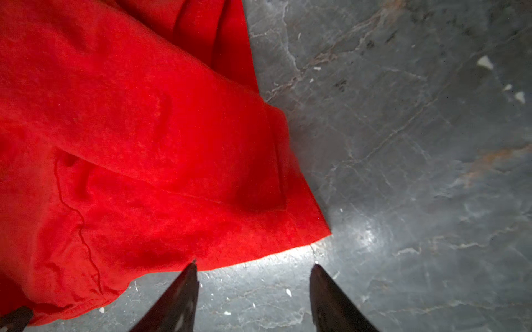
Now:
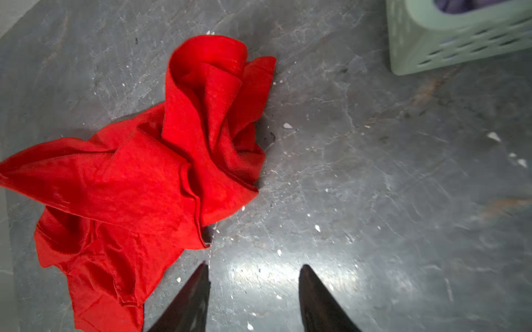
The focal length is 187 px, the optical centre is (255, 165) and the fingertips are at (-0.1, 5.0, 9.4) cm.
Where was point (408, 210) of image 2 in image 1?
[376, 181]
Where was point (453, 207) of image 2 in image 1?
[432, 170]
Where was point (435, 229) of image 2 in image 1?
[411, 202]
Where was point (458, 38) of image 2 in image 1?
out of view
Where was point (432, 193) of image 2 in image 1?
[406, 155]
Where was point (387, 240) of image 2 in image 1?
[352, 224]
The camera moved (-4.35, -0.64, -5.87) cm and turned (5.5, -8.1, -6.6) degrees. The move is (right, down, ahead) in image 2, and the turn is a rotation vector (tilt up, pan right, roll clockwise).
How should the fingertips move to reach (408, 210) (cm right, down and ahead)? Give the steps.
In image 1: (376, 181)
Lens distortion: small, but non-square pixels can throw off triangulation
Depth by eye ~ 16.4 cm
Right of the camera ~ 13.5 cm
Down from the camera ~ 3.7 cm
From the fingertips = (right, down, depth) - fingertips = (13.5, 3.7, 16.4) - (-0.1, 5.0, 9.4) = (13.6, -1.3, 7.0) cm
Between the fingers? no
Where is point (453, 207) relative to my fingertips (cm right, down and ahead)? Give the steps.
In image 1: (432, 170)
Lens distortion: small
With the camera's turn undone = (432, 170) rotated by (-5.5, 8.1, 6.6) degrees = (490, 216)
Disparity in x = 490 - 453 = 37 px
Pixels from centre = 490 - 255 = 235 px
Depth = (focal length * move right - pixels from centre * move ahead) / disparity = (187 * (-4.35) - 235 * (-5.87)) / 37 = (-813.45 - (-1379.45)) / 37 = 566 / 37 = 15.3 cm
Right of the camera ~ 16.3 cm
Down from the camera ~ 3.2 cm
From the fingertips = (right, down, depth) - fingertips = (16.3, 3.2, 15.3) - (-0.1, 5.0, 9.4) = (16.4, -1.8, 5.9) cm
Between the fingers? no
